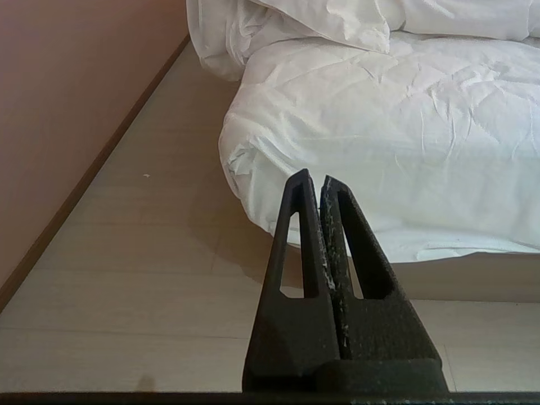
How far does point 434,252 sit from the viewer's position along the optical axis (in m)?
0.715

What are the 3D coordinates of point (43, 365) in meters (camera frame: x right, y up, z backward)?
(-0.573, -0.415, -0.951)

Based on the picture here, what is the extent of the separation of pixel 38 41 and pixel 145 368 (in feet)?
3.447

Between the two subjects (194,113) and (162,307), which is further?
(194,113)

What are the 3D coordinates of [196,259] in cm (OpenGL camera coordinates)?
(-22.9, -17.9, -115.2)

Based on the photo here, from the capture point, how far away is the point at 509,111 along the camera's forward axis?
62.4cm

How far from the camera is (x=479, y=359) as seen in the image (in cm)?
86.5

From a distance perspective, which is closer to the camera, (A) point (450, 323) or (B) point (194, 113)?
(A) point (450, 323)

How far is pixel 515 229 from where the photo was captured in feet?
2.255

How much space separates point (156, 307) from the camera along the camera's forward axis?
41.04 inches

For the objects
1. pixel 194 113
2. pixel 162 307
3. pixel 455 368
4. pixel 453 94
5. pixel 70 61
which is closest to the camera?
pixel 453 94

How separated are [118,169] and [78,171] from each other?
0.148 m

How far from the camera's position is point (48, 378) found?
0.926 m

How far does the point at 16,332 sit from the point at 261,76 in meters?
0.946

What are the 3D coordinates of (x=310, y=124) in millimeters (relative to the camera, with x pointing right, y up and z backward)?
(75, 142, -664)

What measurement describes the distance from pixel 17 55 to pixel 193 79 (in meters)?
1.014

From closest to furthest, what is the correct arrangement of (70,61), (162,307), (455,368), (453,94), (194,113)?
(453,94), (455,368), (162,307), (70,61), (194,113)

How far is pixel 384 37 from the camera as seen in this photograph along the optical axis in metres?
0.851

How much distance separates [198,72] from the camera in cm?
209.8

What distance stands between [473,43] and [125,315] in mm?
1150

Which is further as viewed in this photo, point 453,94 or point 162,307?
point 162,307

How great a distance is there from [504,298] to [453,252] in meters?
0.408

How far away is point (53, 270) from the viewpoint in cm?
116.1
